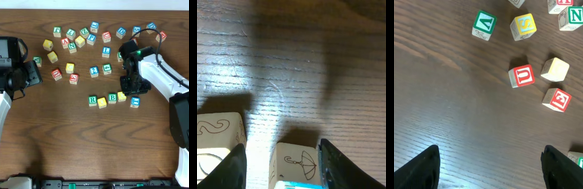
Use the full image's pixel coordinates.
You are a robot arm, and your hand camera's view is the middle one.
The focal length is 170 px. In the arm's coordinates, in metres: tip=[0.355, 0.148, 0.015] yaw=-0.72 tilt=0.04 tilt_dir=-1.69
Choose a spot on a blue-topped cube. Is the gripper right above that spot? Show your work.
Blue-topped cube: at (292, 160)
Where the gripper would land: (277, 128)
Error right in the picture ≈ 0.009 m
Error up in the picture ≈ -0.013 m
Picture right, in the arm's axes = (cos(yaw), sin(yaw)) = (cos(-0.72), sin(-0.72)) = (0.752, -0.659)
Picture up, in the arm's axes = (-sin(yaw), cos(yaw)) = (0.659, 0.752)
Move = error right · picture right + error up · picture up = 0.009 · (0.752, -0.659) + (-0.013) · (0.659, 0.752) = (-0.002, -0.016) m
New position = tip + move = (0.355, 0.148) + (-0.002, -0.016) = (0.353, 0.132) m
Distance to move = √((-0.002)² + (-0.016)²) = 0.016 m
Lined up (within 0.02 m)? 0.016 < 0.02, so yes
